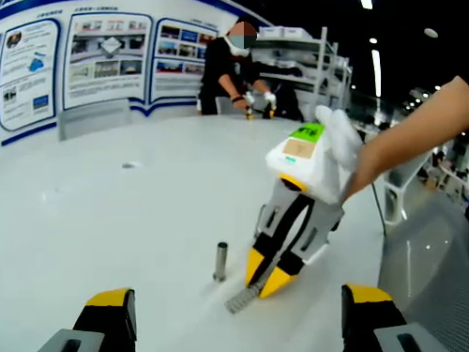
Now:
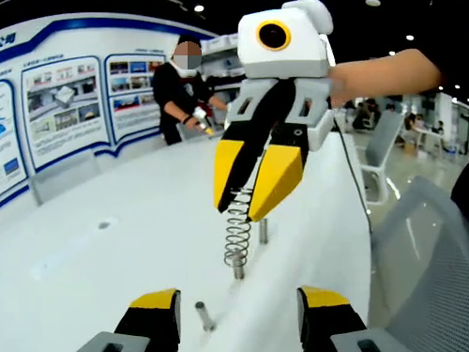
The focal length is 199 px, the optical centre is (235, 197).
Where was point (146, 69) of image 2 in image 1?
[197, 40]
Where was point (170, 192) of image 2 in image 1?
[200, 153]
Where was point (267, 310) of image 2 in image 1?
hidden
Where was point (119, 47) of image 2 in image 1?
[175, 13]
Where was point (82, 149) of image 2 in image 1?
[115, 100]
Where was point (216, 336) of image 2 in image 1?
[223, 290]
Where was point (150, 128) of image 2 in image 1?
[187, 96]
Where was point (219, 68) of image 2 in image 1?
[267, 56]
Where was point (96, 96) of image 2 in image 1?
[141, 53]
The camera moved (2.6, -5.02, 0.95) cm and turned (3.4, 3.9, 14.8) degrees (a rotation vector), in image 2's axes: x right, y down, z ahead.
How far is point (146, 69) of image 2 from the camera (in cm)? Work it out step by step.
In image 1: (197, 40)
Lens distortion: too large to triangulate
Depth by eye ≈ 199.1 cm
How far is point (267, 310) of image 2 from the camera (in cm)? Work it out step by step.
In image 1: hidden, so can't triangulate
Depth by eye ≈ 23.8 cm
